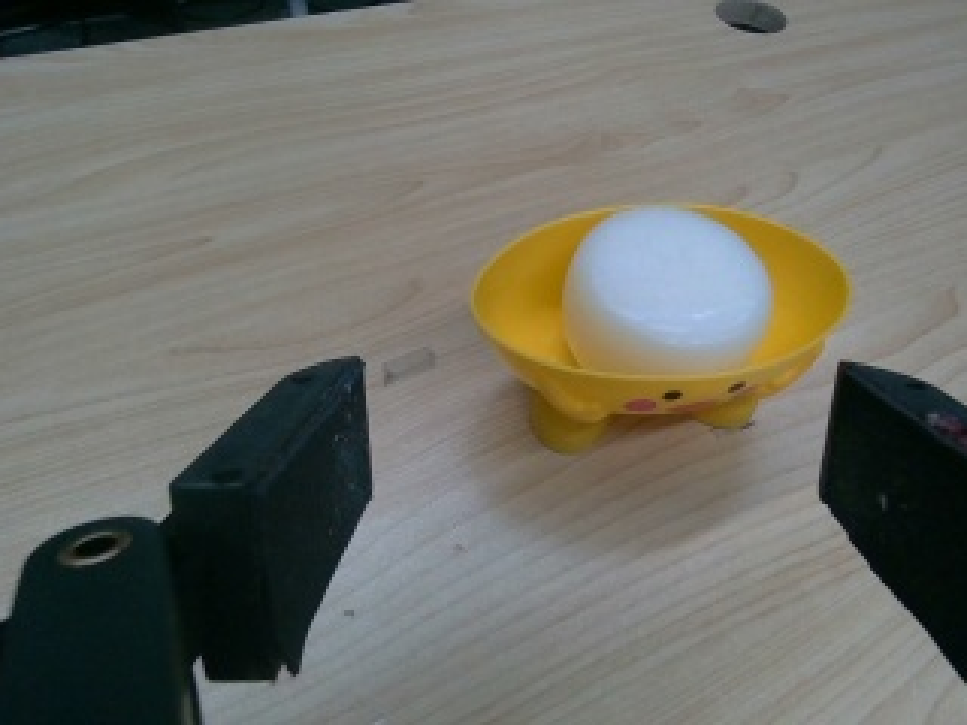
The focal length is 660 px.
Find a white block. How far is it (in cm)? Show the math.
Location: (669, 294)
Edges: (563, 290), (772, 290)
Apparent size = 772 − 563 = 209 px
Physical size ≈ 6.5 cm
Depth = focal length × physical size ÷ apparent size = 660 × 6.5 ÷ 209 = 20.5 cm
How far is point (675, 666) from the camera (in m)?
0.196
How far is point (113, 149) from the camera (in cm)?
31.4
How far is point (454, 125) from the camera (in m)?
0.348
